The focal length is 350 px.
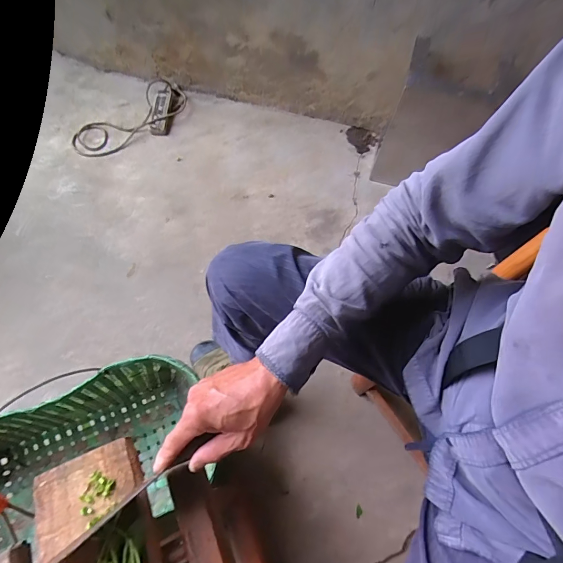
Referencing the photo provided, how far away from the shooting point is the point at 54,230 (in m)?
1.054

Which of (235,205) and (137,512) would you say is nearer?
(137,512)

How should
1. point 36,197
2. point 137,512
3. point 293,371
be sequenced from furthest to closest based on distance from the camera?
point 36,197 > point 137,512 > point 293,371

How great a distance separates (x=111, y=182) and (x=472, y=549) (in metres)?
1.221

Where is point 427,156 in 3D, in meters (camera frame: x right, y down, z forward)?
(0.464, -0.399, 1.111)

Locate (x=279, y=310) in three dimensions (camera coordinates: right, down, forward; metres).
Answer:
(-0.003, 0.039, 0.471)

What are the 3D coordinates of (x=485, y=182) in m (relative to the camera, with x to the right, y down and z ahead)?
(0.168, -0.082, 0.288)

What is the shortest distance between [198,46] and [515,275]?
1191 millimetres

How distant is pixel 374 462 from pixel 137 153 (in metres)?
1.162

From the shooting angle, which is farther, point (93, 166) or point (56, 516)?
point (93, 166)

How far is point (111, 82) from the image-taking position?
4.422ft

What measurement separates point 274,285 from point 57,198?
97.9cm

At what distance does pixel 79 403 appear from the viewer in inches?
28.42

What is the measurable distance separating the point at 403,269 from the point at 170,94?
1.241 metres

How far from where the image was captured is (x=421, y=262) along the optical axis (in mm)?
388

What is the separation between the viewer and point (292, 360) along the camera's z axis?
1.149ft

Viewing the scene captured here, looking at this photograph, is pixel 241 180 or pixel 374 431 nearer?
pixel 374 431

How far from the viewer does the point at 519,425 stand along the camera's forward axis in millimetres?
280

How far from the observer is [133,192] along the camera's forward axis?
1109 millimetres

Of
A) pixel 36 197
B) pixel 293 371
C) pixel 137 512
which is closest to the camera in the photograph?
pixel 293 371

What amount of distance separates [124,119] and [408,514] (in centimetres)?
144.5

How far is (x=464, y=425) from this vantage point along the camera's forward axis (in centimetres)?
37.4

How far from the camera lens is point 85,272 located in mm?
1009
